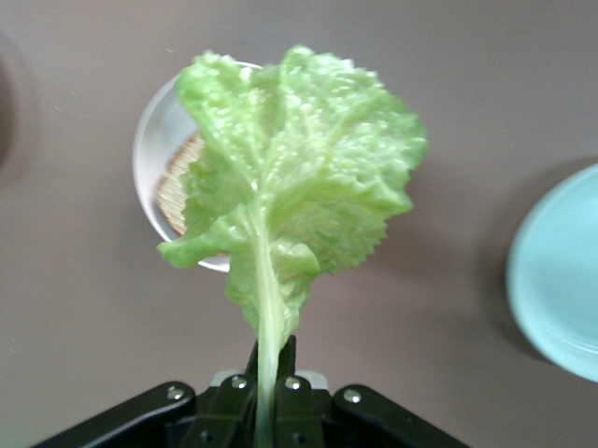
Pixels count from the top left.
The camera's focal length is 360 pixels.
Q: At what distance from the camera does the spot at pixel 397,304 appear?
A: 36.1 centimeters
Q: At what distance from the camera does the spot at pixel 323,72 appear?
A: 16.3 centimeters
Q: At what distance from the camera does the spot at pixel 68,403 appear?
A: 46.7 centimeters
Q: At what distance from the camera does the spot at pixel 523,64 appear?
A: 30.4 centimeters
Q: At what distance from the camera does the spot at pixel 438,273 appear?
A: 34.6 centimeters
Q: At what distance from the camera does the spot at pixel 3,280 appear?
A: 45.4 centimeters
